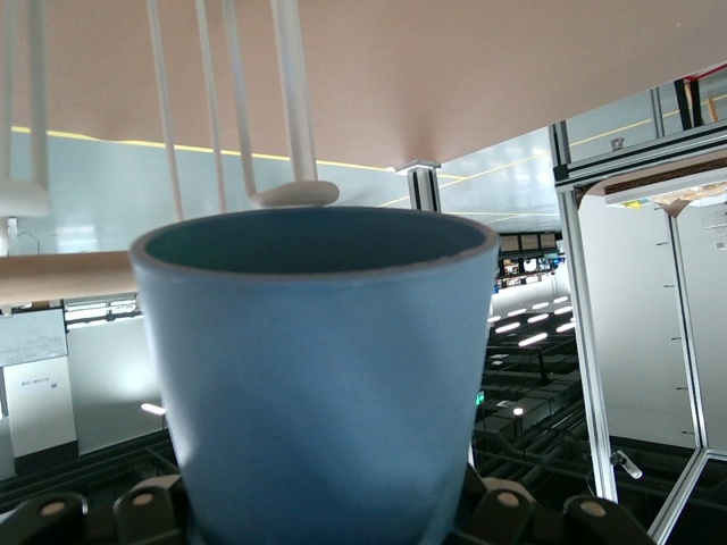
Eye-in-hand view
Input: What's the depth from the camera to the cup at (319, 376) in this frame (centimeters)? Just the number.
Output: 8
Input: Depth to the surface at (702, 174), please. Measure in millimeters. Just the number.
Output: 1034
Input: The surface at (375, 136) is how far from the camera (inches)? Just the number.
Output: 22
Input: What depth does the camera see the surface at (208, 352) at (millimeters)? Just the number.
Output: 80
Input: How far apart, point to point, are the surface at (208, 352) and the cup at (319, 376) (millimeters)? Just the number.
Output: 21
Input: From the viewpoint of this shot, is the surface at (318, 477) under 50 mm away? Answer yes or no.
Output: no
